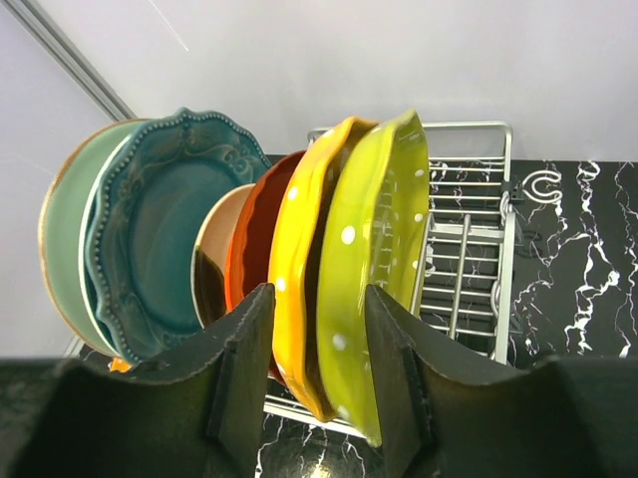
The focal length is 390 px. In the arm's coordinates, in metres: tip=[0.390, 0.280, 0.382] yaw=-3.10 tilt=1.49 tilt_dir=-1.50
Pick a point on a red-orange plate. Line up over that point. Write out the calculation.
Red-orange plate: pixel (254, 239)
Where the gripper would land: (337, 320)
Error right in the image ≈ -0.049 m
Error up in the image ≈ 0.059 m
Image right, in the arm's axes = (cos(yaw), sin(yaw)) = (cos(-3.10), sin(-3.10)) = (-0.999, -0.042)
Image up, in the arm's axes = (-sin(yaw), cos(yaw)) = (0.042, -0.999)
Move = error right * image right + error up * image up = -0.049 * (-0.999, -0.042) + 0.059 * (0.042, -0.999) = (0.051, -0.057) m
Target = tip + move = (0.390, 0.280) + (0.051, -0.057) = (0.441, 0.223) m
Distance to move = sqrt(0.051^2 + (-0.057)^2) = 0.076 m
Lined up to begin with (within 0.02 m)? 0.076 >= 0.02, so no
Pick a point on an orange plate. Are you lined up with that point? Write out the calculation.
Orange plate: pixel (299, 229)
Where the gripper would land: (337, 320)
Error right in the image ≈ -0.011 m
Error up in the image ≈ 0.040 m
Image right, in the arm's axes = (cos(yaw), sin(yaw)) = (cos(-3.10), sin(-3.10)) = (-0.999, -0.042)
Image up, in the arm's axes = (-sin(yaw), cos(yaw)) = (0.042, -0.999)
Move = error right * image right + error up * image up = -0.011 * (-0.999, -0.042) + 0.040 * (0.042, -0.999) = (0.013, -0.039) m
Target = tip + move = (0.390, 0.280) + (0.013, -0.039) = (0.403, 0.241) m
Distance to move = sqrt(0.013^2 + (-0.039)^2) = 0.041 m
Lined up (within 0.02 m)? 0.041 >= 0.02, so no
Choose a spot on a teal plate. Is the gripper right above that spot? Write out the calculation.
Teal plate: pixel (164, 239)
Where the gripper would land: (337, 320)
Error right in the image ≈ -0.133 m
Error up in the image ≈ 0.093 m
Image right, in the arm's axes = (cos(yaw), sin(yaw)) = (cos(-3.10), sin(-3.10)) = (-0.999, -0.042)
Image up, in the arm's axes = (-sin(yaw), cos(yaw)) = (0.042, -0.999)
Move = error right * image right + error up * image up = -0.133 * (-0.999, -0.042) + 0.093 * (0.042, -0.999) = (0.137, -0.087) m
Target = tip + move = (0.390, 0.280) + (0.137, -0.087) = (0.527, 0.193) m
Distance to move = sqrt(0.137^2 + (-0.087)^2) = 0.162 m
Lined up (within 0.02 m)? 0.162 >= 0.02, so no
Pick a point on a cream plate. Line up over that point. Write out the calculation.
Cream plate: pixel (211, 259)
Where the gripper would land: (337, 320)
Error right in the image ≈ -0.107 m
Error up in the image ≈ 0.084 m
Image right, in the arm's axes = (cos(yaw), sin(yaw)) = (cos(-3.10), sin(-3.10)) = (-0.999, -0.042)
Image up, in the arm's axes = (-sin(yaw), cos(yaw)) = (0.042, -0.999)
Move = error right * image right + error up * image up = -0.107 * (-0.999, -0.042) + 0.084 * (0.042, -0.999) = (0.110, -0.079) m
Target = tip + move = (0.390, 0.280) + (0.110, -0.079) = (0.500, 0.201) m
Distance to move = sqrt(0.110^2 + (-0.079)^2) = 0.135 m
Lined up to begin with (within 0.02 m)? 0.135 >= 0.02, so no
